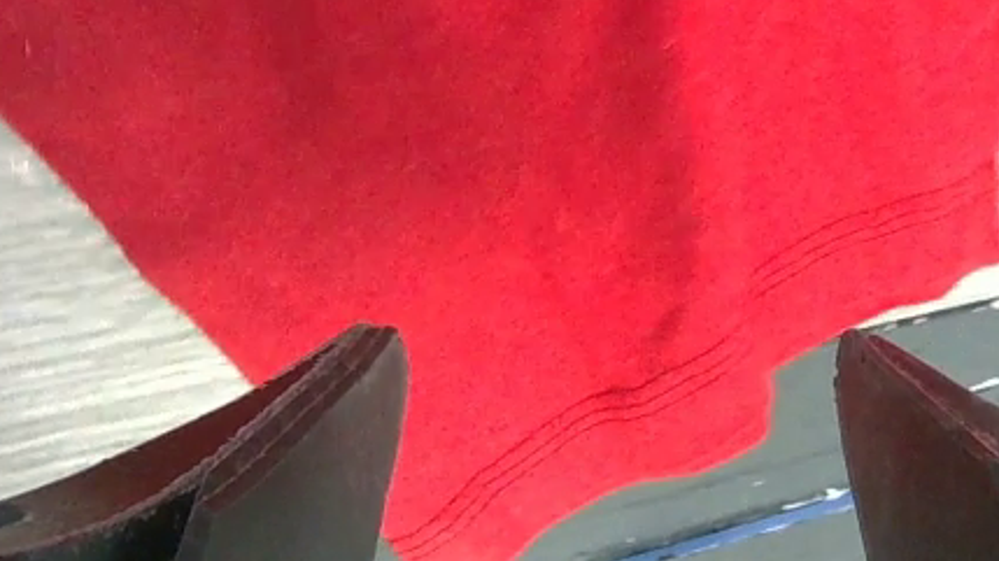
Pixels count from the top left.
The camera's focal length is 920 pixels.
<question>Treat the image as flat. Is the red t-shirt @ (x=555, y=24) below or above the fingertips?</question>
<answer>The red t-shirt @ (x=555, y=24) appears above the fingertips in the image.</answer>
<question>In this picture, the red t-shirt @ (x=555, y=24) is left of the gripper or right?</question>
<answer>With the gripper as reference, the red t-shirt @ (x=555, y=24) sits to the left.</answer>
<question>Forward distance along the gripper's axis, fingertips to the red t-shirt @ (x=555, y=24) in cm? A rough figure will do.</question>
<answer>Along the gripper's pointing direction, the red t-shirt @ (x=555, y=24) lies ahead of the fingertips by 6 centimetres.</answer>
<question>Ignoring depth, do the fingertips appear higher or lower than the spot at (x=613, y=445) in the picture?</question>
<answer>The fingertips are higher in the picture.</answer>
